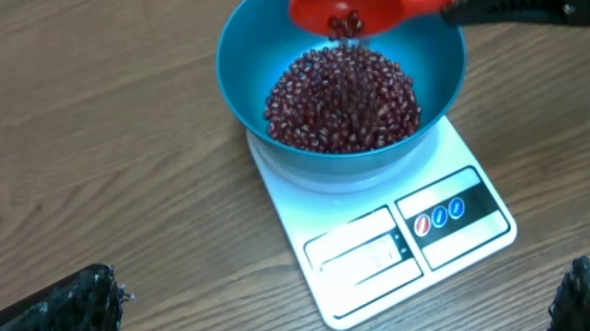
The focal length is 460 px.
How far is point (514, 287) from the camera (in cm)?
32.2
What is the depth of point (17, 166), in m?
0.386
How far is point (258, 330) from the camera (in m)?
0.313
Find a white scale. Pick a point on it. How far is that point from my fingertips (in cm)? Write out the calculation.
Where the fingertips would meet: pixel (339, 292), depth ≈ 9.5 cm
White scale: pixel (388, 228), depth ≈ 32.6 cm
Forward = object depth − fingertip depth = 32.6 − 9.5 = 23.1 cm
Right of the fingertips ≈ 3.2 cm
Down from the fingertips ≈ 3.6 cm
Straight-line distance = √(forward² + right² + down²) = √(23.1² + 3.2² + 3.6²) = 23.6 cm
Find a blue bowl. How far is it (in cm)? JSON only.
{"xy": [262, 38], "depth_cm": 35.2}
